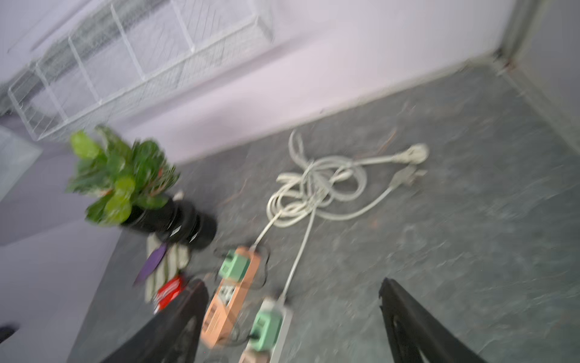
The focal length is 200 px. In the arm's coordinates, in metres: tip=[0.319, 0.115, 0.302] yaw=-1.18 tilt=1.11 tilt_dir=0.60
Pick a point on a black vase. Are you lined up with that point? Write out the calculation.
Black vase: pixel (180, 224)
Going straight down, the gripper lands at: (365, 316)
Offset right in the picture ≈ -0.348 m
Offset up in the picture ≈ 0.155 m
Picture right, in the arm's axes = (cos(yaw), sin(yaw)) = (cos(-1.18), sin(-1.18)) = (0.381, -0.925)
Picture up, in the arm's axes = (-sin(yaw), cos(yaw)) = (0.925, 0.381)
Move = offset right × picture right + offset up × picture up = -0.348 × (0.381, -0.925) + 0.155 × (0.925, 0.381) = (0.011, 0.381) m
Goal = tip + move = (0.319, 0.115) + (0.011, 0.381) = (0.330, 0.496) m
Distance to move = √(0.011² + 0.381²) = 0.381 m
Lined up (within 0.02 m)? 0.381 ≥ 0.02, so no
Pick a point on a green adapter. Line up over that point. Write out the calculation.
Green adapter: pixel (236, 262)
Going straight down, the gripper lands at: (365, 316)
Offset right in the picture ≈ -0.205 m
Offset up in the picture ≈ 0.077 m
Picture right, in the arm's axes = (cos(yaw), sin(yaw)) = (cos(-1.18), sin(-1.18)) = (0.381, -0.925)
Picture up, in the arm's axes = (-sin(yaw), cos(yaw)) = (0.925, 0.381)
Move = offset right × picture right + offset up × picture up = -0.205 × (0.381, -0.925) + 0.077 × (0.925, 0.381) = (-0.007, 0.219) m
Goal = tip + move = (0.319, 0.115) + (-0.007, 0.219) = (0.312, 0.334) m
Distance to move = √((-0.007)² + 0.219²) = 0.219 m
Lined up before the move (within 0.02 m)? 0.219 ≥ 0.02, so no
